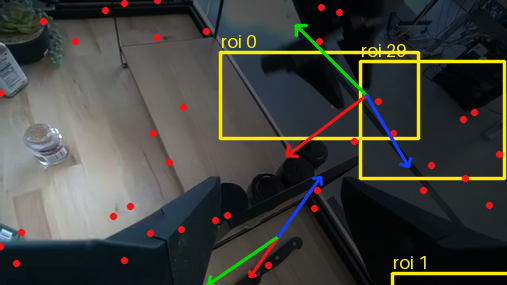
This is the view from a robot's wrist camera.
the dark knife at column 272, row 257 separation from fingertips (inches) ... 13.2
